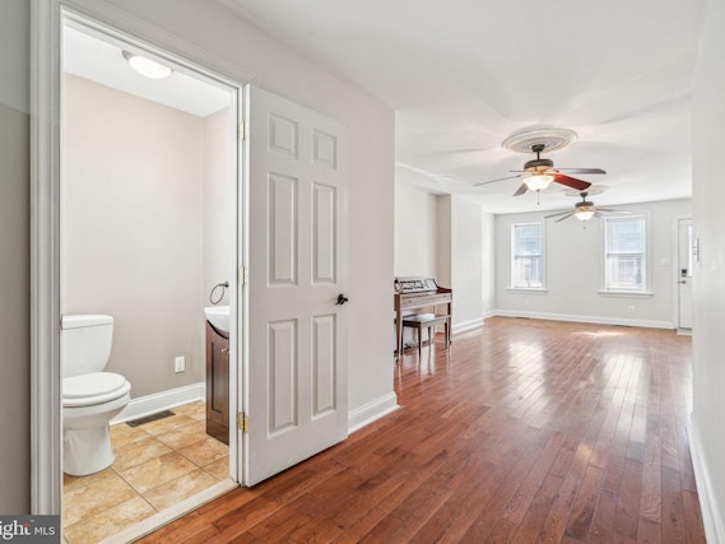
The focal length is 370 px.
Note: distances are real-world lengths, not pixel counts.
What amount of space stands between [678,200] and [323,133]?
7.39 m

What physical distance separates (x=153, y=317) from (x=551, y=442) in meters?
3.12

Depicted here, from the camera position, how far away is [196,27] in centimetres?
178

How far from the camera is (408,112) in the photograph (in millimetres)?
3107

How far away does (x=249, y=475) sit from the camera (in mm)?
1965

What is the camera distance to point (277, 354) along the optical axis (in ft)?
6.90

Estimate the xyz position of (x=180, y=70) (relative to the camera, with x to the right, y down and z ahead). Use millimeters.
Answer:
(-867, -964, 1804)

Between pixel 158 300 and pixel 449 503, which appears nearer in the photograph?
pixel 449 503

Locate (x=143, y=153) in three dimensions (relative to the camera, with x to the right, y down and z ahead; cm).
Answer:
(-171, -93, 298)

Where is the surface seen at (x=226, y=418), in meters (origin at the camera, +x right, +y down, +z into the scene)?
(-0.90, 0.97, 2.49)

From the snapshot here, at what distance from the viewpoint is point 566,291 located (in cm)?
780

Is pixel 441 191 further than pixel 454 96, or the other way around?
pixel 441 191

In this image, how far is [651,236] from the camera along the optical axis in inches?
268

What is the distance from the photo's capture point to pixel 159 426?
2803 millimetres

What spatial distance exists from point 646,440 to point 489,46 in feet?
9.07

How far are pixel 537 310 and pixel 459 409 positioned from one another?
6088mm

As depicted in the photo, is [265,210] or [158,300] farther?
[158,300]

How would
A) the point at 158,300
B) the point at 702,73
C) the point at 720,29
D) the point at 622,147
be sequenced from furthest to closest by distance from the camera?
the point at 622,147, the point at 158,300, the point at 702,73, the point at 720,29

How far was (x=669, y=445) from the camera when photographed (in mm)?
2342

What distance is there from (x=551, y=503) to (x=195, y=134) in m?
3.69

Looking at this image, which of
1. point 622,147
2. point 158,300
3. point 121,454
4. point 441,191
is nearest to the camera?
point 121,454

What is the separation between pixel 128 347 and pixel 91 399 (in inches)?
36.1

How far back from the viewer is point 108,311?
2.81 m
